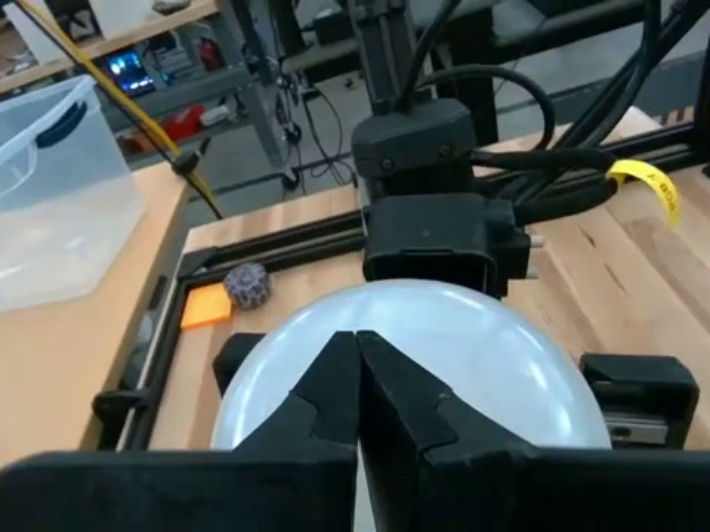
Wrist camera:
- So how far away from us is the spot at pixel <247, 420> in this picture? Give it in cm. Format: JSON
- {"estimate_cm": 12}
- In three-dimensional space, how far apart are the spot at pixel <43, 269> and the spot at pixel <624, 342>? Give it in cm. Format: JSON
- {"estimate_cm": 79}
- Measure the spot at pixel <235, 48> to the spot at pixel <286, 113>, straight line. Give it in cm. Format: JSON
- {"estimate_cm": 42}
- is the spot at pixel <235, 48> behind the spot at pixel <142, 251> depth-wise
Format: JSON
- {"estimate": true}
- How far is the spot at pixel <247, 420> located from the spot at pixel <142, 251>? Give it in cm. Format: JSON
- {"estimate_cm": 78}
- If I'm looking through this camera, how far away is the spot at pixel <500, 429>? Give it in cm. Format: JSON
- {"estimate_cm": 7}
